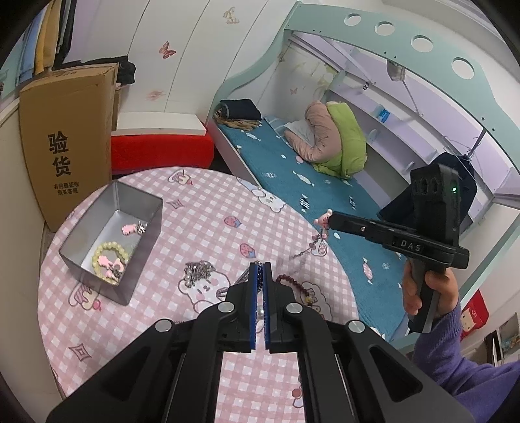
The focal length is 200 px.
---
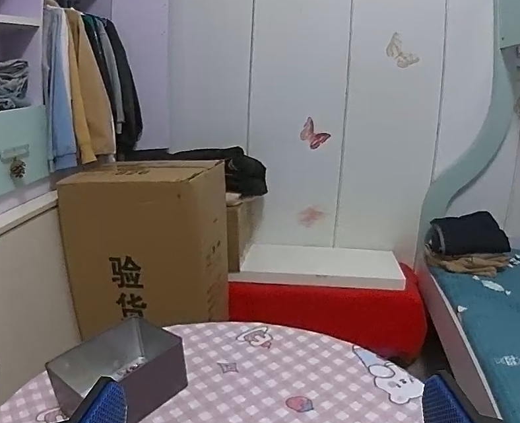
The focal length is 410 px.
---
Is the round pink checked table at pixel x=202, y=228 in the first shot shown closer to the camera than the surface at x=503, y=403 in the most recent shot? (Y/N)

Y

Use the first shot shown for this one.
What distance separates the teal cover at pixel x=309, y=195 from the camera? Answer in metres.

1.183 m

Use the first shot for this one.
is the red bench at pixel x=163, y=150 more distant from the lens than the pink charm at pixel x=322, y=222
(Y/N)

Y

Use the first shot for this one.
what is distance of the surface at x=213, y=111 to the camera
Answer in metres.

1.451 m

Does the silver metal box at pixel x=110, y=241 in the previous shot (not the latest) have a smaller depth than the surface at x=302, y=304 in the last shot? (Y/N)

Y

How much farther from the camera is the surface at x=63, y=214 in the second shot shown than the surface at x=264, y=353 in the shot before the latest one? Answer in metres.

0.888 m

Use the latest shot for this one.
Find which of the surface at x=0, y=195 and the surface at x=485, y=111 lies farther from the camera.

the surface at x=485, y=111

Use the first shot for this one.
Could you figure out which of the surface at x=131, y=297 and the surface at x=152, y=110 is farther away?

the surface at x=152, y=110

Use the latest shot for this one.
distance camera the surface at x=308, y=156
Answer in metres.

1.724 m

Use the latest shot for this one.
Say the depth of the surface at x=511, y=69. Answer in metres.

1.439 m

